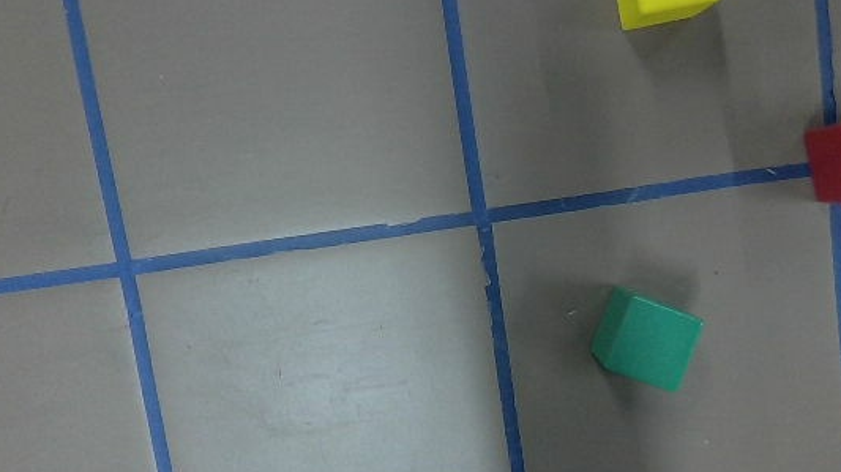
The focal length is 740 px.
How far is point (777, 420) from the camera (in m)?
0.52
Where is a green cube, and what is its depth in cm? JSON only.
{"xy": [644, 340], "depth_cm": 44.4}
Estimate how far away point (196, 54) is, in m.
0.46
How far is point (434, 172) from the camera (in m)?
0.48
